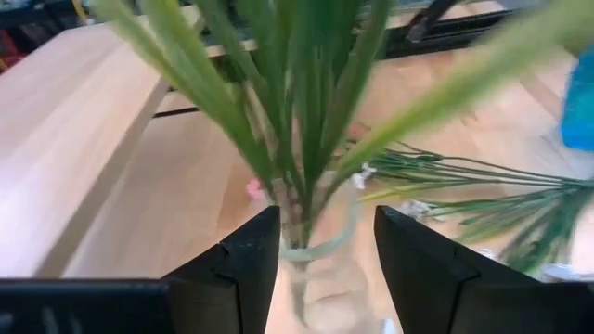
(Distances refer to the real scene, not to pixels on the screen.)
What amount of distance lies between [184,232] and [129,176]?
5.68 inches

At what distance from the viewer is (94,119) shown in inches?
8.28

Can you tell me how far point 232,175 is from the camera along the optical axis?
1.188 ft

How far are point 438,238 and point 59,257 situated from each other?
155mm

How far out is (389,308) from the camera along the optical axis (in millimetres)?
229

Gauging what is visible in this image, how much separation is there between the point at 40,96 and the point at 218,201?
0.600 ft

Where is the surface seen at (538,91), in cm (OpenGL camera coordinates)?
(30.0, 9.9, -37.3)

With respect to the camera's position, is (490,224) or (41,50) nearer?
(490,224)

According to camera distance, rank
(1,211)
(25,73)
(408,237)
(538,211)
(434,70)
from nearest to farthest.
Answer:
(408,237) → (1,211) → (538,211) → (25,73) → (434,70)

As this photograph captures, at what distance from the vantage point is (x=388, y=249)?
0.101m

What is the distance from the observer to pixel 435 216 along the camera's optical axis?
271mm

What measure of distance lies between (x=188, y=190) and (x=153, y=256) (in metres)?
0.086

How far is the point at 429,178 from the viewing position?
29.2 cm

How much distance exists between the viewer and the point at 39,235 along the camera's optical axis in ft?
0.458

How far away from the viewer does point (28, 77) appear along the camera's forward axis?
0.949ft

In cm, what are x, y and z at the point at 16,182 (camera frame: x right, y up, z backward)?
(-16.5, -0.7, -17.3)

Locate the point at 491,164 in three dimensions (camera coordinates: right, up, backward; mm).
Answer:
(196, 5, -305)

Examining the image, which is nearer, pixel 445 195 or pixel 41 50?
pixel 445 195

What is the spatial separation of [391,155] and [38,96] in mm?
329

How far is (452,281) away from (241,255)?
47 millimetres

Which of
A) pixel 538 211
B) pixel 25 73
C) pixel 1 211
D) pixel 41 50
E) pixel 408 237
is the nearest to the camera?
pixel 408 237

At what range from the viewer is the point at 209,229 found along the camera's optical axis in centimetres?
31.1
